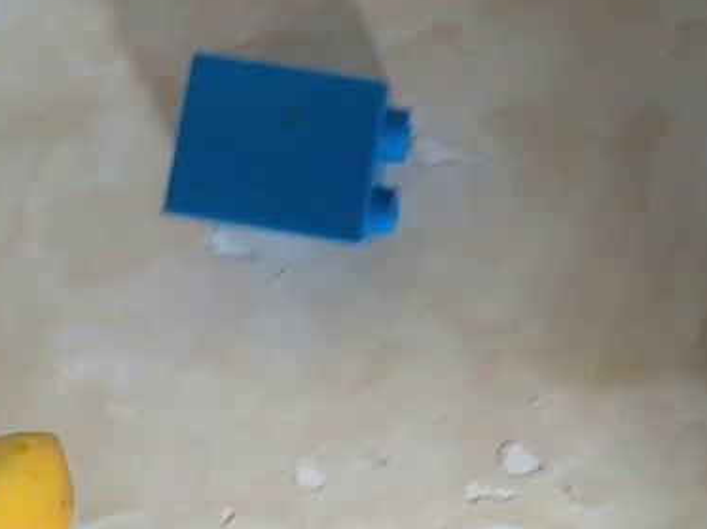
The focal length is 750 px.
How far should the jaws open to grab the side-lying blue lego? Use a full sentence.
The width across the side-lying blue lego works out to 3.9 centimetres.
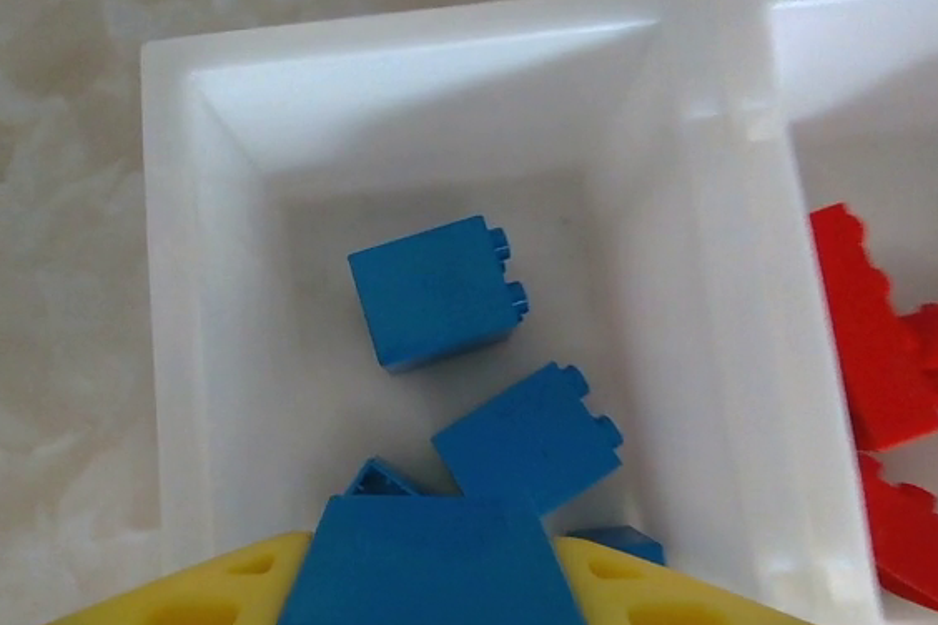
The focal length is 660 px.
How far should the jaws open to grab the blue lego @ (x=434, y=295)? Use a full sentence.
The width across the blue lego @ (x=434, y=295) works out to 3.8 centimetres.
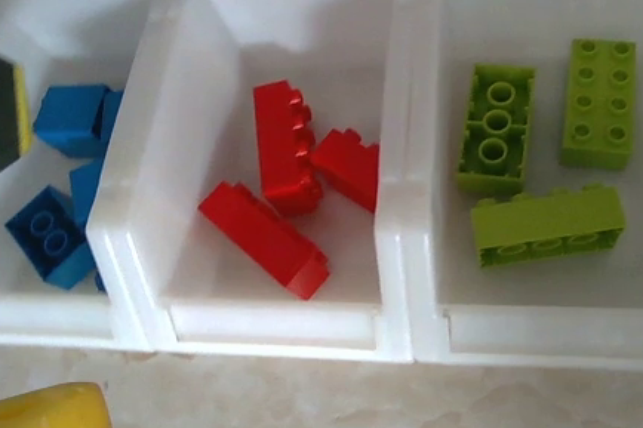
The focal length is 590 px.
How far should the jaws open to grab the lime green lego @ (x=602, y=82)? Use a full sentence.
The width across the lime green lego @ (x=602, y=82) works out to 3.1 centimetres.
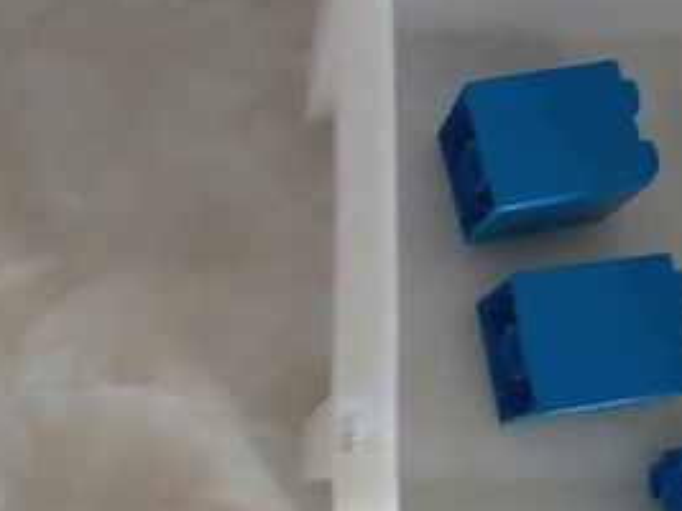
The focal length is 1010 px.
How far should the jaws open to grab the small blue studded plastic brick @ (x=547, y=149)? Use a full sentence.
The width across the small blue studded plastic brick @ (x=547, y=149) works out to 4.7 centimetres.
